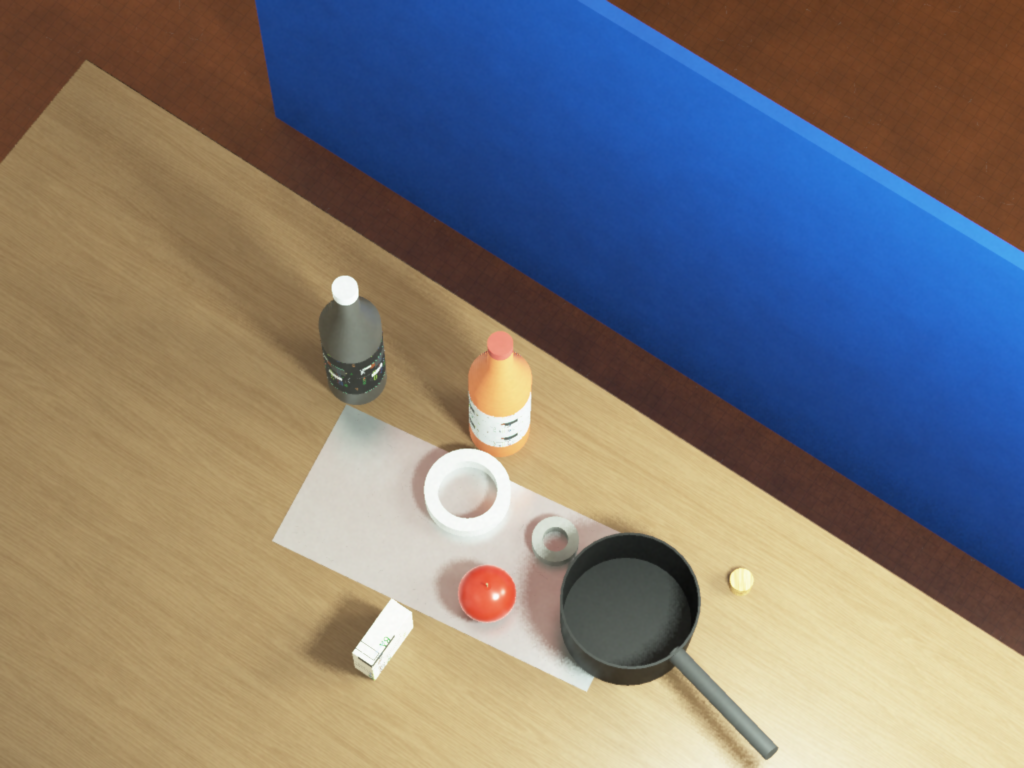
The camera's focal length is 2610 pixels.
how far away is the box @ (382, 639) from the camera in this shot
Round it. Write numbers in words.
three hundred fourteen centimetres
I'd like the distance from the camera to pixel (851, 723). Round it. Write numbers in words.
three hundred nineteen centimetres
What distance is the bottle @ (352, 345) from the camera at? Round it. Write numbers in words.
three hundred fourteen centimetres
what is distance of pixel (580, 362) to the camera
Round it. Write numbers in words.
four hundred seventeen centimetres
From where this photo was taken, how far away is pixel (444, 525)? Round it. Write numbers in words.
three hundred twenty-five centimetres
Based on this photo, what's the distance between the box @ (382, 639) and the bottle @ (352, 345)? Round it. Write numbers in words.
thirty-six centimetres
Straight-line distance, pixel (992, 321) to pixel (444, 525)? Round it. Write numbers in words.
seventy-five centimetres
